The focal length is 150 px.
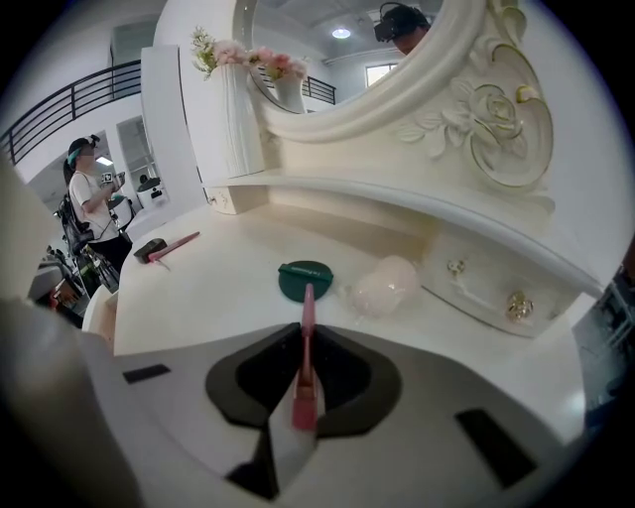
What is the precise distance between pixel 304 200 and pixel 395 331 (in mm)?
294

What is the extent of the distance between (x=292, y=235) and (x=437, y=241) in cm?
19.0

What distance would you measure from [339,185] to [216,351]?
0.637 feet

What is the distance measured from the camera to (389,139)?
16.3 cm

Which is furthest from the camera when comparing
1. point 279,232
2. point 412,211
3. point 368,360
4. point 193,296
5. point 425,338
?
point 279,232

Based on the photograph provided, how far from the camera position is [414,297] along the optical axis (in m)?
0.125

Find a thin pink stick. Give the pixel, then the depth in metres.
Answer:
[308,304], 0.124 metres

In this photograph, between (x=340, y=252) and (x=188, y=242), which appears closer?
(x=340, y=252)

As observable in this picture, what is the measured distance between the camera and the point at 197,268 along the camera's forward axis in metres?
0.190

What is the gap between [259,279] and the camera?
16.5 centimetres

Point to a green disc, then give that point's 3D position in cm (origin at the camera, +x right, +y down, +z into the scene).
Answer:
(304,279), at (-0.5, 2.6, 14.8)

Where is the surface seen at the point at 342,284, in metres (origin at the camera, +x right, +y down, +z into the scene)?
(0.034, 0.031, 0.147)

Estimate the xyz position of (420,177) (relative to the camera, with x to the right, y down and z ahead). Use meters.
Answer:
(0.147, -0.102, 0.159)

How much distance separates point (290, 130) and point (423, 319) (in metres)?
0.348

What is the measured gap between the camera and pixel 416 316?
0.361ft

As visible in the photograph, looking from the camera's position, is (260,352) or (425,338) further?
(425,338)

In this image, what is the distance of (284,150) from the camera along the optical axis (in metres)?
0.281

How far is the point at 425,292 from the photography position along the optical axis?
0.415 ft

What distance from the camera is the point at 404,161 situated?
0.166 m
